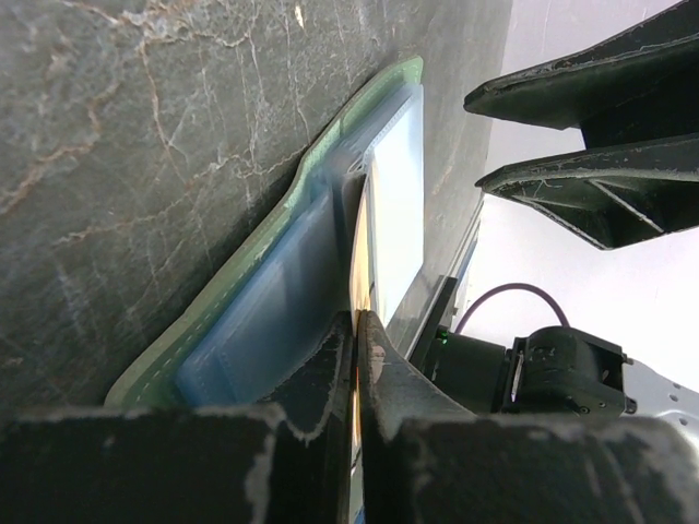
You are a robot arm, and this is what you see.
point (75, 451) depth estimate = 0.032 m
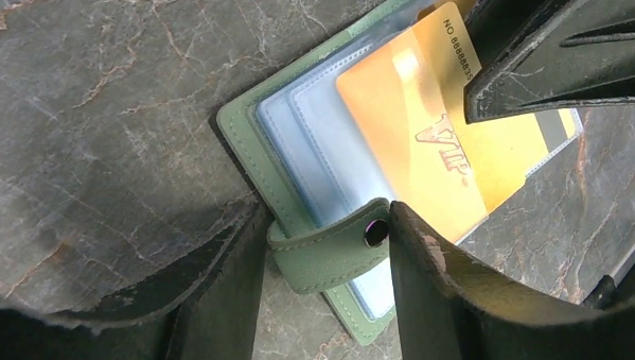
point (153, 40) depth estimate = 0.134 m
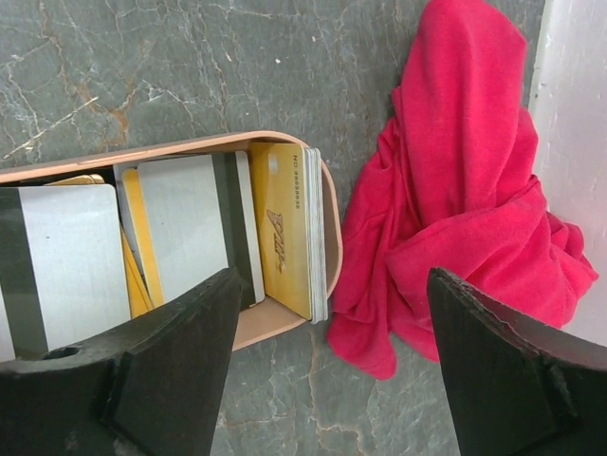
point (167, 27) depth estimate = 0.203 m
